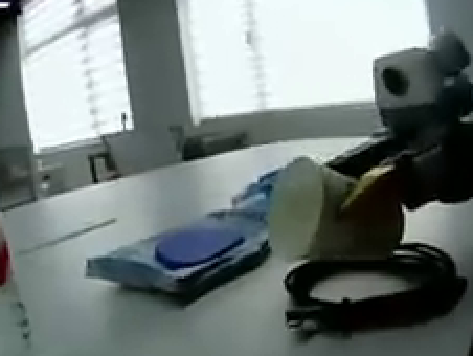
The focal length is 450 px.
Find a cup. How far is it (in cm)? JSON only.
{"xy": [306, 220], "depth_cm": 29.7}
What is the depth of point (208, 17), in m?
2.89
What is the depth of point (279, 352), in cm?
25.6
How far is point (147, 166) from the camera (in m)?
2.04
